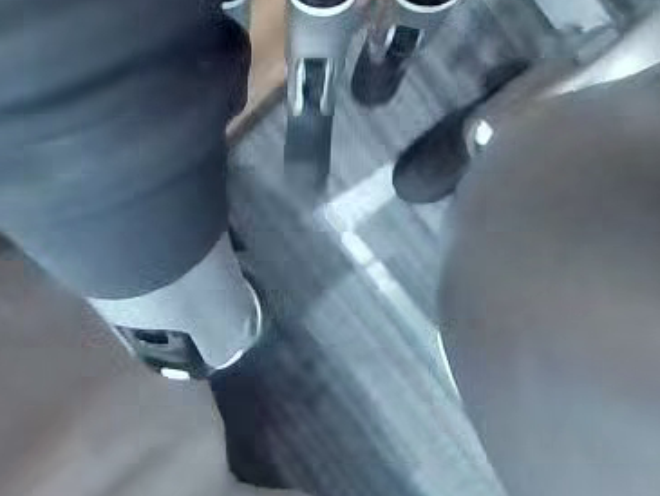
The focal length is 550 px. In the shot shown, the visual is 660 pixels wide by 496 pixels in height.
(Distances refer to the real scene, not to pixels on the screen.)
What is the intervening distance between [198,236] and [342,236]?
0.572 m

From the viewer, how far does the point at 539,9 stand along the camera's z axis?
1.839 ft

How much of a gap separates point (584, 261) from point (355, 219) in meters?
0.524

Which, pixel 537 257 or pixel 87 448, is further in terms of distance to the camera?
pixel 87 448

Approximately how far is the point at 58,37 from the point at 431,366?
0.637m

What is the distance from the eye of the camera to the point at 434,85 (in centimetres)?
59.2

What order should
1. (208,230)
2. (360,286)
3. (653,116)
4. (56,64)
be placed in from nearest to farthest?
(56,64), (208,230), (653,116), (360,286)

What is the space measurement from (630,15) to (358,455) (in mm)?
536

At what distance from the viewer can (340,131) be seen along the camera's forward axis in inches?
24.35

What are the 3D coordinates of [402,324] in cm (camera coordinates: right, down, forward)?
(7.9, 8.6, 64.5)

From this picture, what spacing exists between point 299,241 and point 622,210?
0.548 m

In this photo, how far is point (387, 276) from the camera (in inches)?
25.19

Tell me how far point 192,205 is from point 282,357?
63.1cm

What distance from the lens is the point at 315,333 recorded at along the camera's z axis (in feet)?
2.182

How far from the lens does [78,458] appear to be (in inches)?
14.77

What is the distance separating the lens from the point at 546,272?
0.126m

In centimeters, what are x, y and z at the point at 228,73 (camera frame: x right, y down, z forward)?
(-1.1, -1.9, 5.7)

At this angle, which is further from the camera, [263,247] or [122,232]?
[263,247]

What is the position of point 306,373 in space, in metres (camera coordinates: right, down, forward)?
(-0.030, 0.151, 0.674)

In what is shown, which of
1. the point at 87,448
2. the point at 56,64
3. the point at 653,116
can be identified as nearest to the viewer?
the point at 56,64

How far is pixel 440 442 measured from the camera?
658mm

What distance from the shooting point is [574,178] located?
5.05 inches

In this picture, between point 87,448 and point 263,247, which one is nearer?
point 87,448
